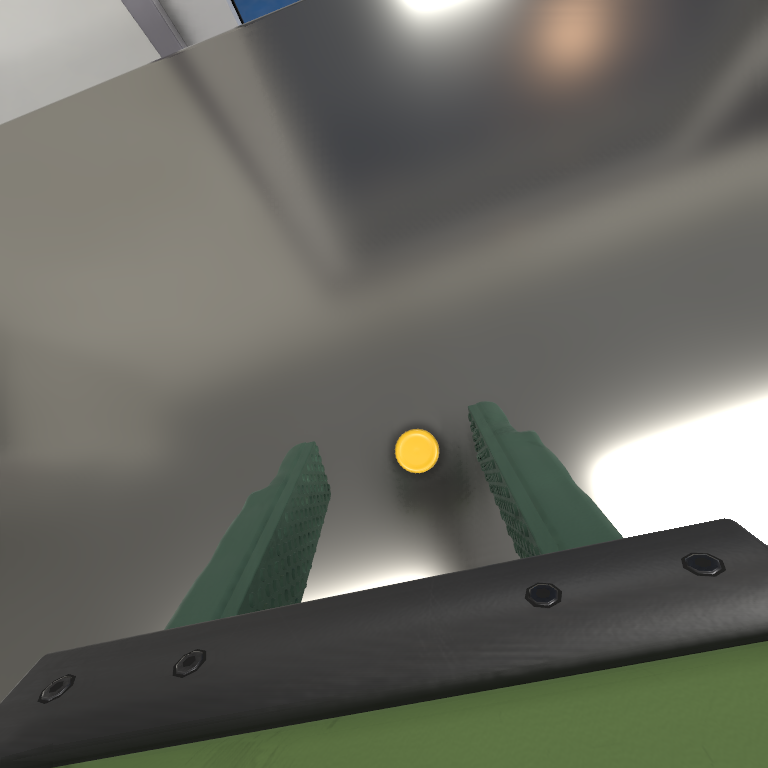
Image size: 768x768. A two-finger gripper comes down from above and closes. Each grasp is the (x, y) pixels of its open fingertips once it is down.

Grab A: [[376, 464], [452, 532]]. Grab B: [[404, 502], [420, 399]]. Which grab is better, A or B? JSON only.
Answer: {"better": "B", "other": "misses"}

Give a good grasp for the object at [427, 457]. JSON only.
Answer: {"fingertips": [[414, 414], [419, 488]]}

